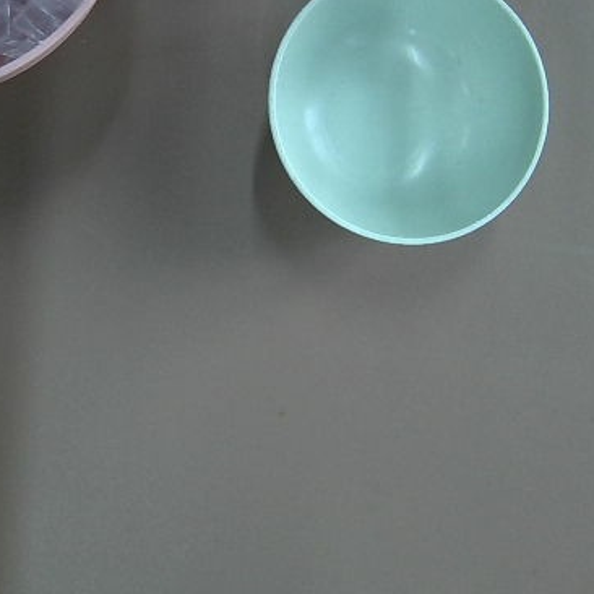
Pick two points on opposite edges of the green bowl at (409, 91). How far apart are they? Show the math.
Real size ≈ 13.3 cm
Edge pixels: (270, 103), (547, 103)
Size in the image = 547 − 270 = 277 px
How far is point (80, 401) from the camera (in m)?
0.39
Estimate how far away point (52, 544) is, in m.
0.39
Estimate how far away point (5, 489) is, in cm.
38.7
